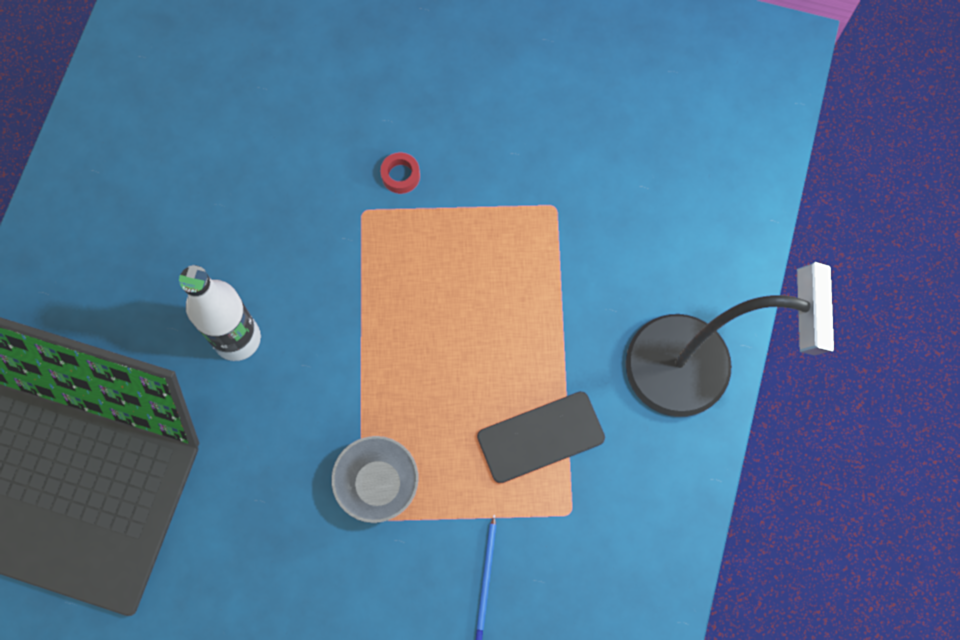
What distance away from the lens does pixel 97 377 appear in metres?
1.301

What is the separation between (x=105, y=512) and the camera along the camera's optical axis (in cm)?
138.2

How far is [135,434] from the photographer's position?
1.409m

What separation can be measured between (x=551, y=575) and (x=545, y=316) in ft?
1.049

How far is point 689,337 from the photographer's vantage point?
56.67 inches

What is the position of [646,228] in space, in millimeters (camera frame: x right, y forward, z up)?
(215, 1500, 118)

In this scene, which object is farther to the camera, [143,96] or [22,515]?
[143,96]

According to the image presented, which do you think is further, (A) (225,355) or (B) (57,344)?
(A) (225,355)

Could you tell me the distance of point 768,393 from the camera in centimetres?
220.0

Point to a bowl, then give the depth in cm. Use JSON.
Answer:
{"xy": [375, 479], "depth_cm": 140.2}

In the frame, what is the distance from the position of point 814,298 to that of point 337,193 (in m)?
0.636

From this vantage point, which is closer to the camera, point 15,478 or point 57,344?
point 57,344

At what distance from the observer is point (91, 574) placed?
136.1 centimetres

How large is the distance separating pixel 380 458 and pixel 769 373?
3.447 ft

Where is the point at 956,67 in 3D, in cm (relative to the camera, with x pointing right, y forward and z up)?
(98.3, 239.8, 52.1)

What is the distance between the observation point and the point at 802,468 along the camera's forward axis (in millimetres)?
2159

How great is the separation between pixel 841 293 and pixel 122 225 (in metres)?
1.390

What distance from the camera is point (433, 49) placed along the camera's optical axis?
1573 millimetres
